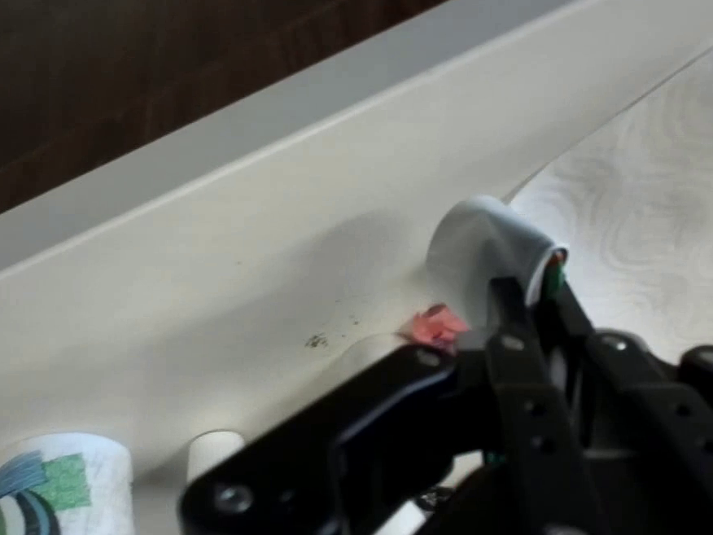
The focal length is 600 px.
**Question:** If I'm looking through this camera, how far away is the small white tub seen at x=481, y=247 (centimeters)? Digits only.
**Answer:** 16.6

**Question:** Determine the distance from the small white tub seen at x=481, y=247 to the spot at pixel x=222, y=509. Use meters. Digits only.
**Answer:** 0.105

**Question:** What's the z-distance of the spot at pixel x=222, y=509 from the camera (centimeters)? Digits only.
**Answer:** 8.5

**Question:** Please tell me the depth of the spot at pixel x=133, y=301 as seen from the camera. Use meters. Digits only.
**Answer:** 0.242

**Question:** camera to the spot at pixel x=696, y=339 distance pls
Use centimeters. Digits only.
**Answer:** 35.6

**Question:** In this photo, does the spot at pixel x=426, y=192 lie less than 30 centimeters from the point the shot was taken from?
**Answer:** yes

